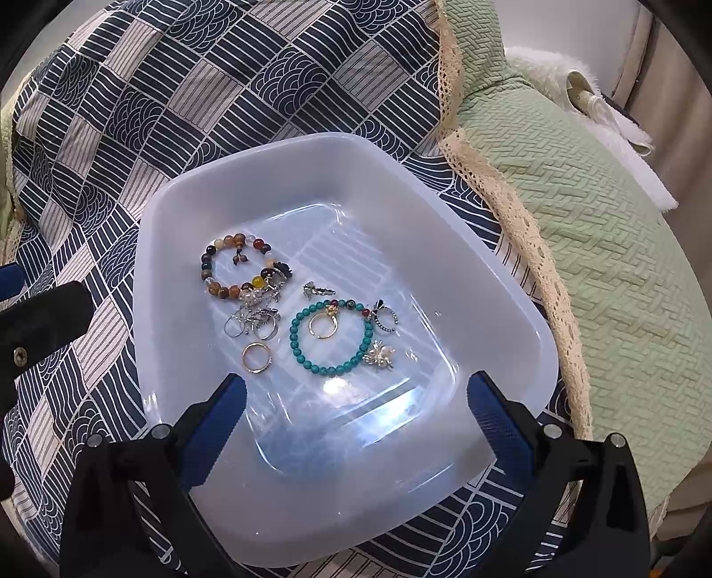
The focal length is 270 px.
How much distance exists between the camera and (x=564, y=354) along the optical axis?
0.144m

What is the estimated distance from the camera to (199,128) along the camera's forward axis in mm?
252

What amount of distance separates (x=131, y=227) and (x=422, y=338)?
353 millimetres

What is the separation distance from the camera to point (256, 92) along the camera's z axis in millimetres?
240

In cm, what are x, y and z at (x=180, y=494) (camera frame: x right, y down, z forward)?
(-4.0, 4.6, 4.1)

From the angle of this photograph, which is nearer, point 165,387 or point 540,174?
point 165,387

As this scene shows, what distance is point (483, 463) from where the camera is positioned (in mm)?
95

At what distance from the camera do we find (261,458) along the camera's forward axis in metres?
0.150

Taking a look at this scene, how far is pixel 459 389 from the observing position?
17.9cm

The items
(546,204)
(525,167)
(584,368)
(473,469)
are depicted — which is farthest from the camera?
(525,167)

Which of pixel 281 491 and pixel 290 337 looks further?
pixel 290 337

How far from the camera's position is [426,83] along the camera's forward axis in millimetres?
259

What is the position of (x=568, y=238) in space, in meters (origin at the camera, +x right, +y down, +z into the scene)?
(0.198, -0.053, 0.191)

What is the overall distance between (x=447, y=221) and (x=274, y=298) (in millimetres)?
141

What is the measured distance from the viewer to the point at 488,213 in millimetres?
233

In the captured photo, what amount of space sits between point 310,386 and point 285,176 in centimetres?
19.2

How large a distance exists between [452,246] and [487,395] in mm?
112
